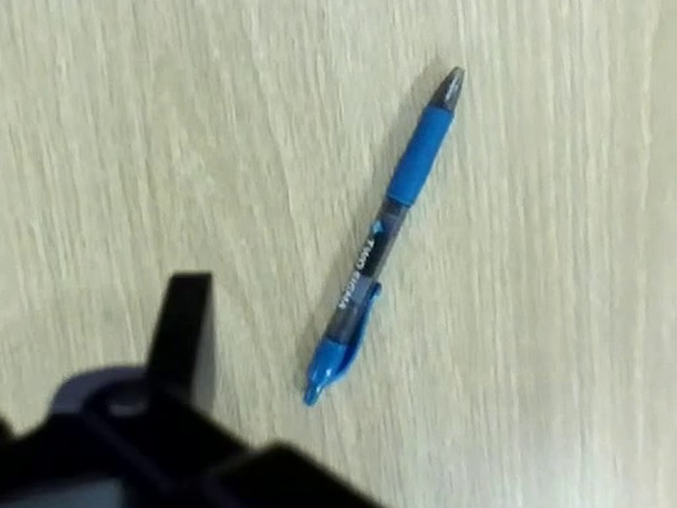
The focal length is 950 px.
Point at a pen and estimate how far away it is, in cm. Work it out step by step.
Position in the image: (380, 241)
Opposite edges: (313, 405), (457, 68)
Span in the image = √((457 − 313)² + (405 − 68)²) = 366 px
Physical span ≈ 13.8 cm
Depth = focal length × physical span / span in the image = 950 × 13.8 / 366 = 35.8 cm
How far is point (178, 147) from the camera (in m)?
0.35
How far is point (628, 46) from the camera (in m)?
0.36
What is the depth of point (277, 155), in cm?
35.4
